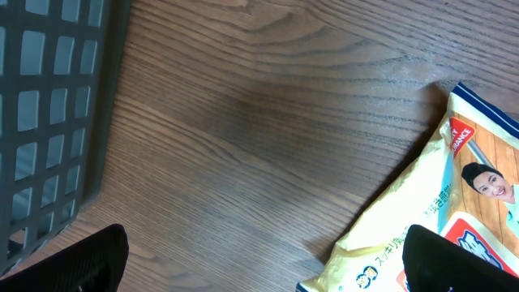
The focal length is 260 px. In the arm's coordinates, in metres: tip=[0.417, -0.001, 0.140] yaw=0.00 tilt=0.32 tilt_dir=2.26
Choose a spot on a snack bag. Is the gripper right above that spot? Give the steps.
Snack bag: at (452, 194)
Spot straight below the gripper: (293, 151)
Offset right in the picture ≈ 0.114 m
Offset up in the picture ≈ -0.016 m
Picture right, in the arm's axes = (cos(yaw), sin(yaw)) = (cos(0.00), sin(0.00)) = (1.000, 0.000)
Picture up, in the arm's axes = (-sin(yaw), cos(yaw)) = (0.000, 1.000)
Move = offset right · picture right + offset up · picture up = 0.114 · (1.000, 0.000) + (-0.016) · (0.000, 1.000) = (0.114, -0.016) m
Target = tip + move = (0.417, -0.001) + (0.114, -0.016) = (0.531, -0.017) m
Distance to move = √(0.114² + (-0.016)²) = 0.115 m
Lined up (within 0.02 m)? 0.115 ≥ 0.02, so no
